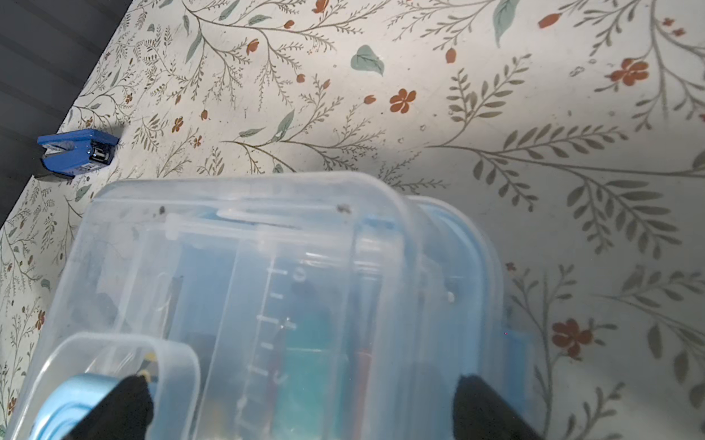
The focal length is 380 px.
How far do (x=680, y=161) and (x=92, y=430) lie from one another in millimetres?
214

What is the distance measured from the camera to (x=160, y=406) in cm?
10.7

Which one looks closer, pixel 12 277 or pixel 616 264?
pixel 616 264

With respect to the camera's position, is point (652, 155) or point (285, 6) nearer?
point (652, 155)

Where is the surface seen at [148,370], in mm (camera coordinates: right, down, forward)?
(-61, 42, 111)

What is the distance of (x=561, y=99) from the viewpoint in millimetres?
196

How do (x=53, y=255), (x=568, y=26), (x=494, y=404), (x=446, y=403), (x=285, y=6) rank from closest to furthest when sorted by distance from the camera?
(x=494, y=404) < (x=446, y=403) < (x=568, y=26) < (x=285, y=6) < (x=53, y=255)

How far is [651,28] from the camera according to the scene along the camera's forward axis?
0.18 meters

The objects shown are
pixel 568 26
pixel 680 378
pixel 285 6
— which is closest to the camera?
pixel 680 378

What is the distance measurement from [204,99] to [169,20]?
17.0 centimetres

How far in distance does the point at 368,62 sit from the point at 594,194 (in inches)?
6.04

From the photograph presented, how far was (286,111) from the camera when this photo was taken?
285mm

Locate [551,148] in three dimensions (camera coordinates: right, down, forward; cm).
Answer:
(9.2, -3.3, 19.2)

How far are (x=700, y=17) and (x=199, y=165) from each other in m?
0.32

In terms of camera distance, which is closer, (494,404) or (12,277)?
(494,404)

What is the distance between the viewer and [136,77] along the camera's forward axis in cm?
42.7

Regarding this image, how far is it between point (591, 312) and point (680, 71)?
0.341 ft

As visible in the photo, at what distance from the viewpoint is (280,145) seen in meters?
0.28

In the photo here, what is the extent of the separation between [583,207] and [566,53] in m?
0.08

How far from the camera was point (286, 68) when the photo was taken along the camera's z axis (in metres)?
0.30

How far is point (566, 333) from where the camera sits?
0.17 meters

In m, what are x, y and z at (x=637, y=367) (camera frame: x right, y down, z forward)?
(0.103, 0.049, 0.160)

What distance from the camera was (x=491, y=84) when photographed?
214 mm
